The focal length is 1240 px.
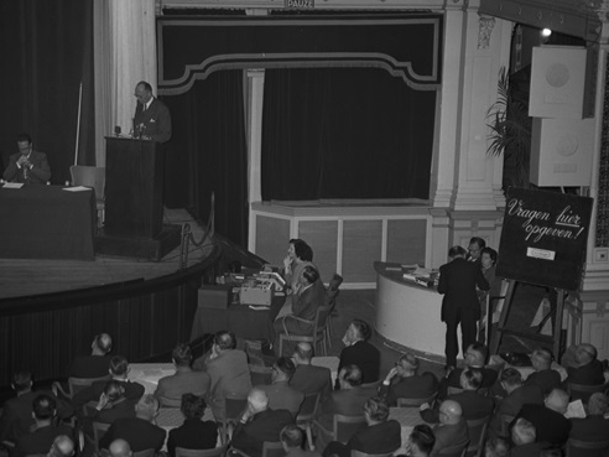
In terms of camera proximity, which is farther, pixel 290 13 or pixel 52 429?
pixel 290 13

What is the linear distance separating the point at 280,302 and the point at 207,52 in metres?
3.54

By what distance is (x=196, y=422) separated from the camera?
821 cm

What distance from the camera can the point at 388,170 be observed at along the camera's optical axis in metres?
16.9

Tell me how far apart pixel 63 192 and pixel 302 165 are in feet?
17.4

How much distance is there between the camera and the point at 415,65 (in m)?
15.3

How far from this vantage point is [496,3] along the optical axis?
14405 millimetres

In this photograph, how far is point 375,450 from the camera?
8.23 m

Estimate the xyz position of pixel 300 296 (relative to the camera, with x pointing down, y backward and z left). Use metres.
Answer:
(0.66, -12.01, 0.04)

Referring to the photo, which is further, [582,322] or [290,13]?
[290,13]

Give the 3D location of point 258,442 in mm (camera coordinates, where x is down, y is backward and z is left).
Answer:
(1450, -8395, 315)

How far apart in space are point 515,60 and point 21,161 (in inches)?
313

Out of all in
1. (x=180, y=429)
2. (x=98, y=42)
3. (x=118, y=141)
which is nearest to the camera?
(x=180, y=429)

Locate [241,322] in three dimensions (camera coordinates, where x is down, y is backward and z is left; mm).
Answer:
(967, -12728, 643)

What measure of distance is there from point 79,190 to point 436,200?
214 inches

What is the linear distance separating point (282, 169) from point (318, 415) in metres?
7.74

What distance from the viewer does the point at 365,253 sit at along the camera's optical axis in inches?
646

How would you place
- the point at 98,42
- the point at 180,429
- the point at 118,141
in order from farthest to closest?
the point at 98,42, the point at 118,141, the point at 180,429

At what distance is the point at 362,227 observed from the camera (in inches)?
644

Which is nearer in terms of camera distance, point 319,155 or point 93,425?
point 93,425

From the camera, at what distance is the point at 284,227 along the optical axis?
1626 cm

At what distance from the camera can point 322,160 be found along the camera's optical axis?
1672 centimetres

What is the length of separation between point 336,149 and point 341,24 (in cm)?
225
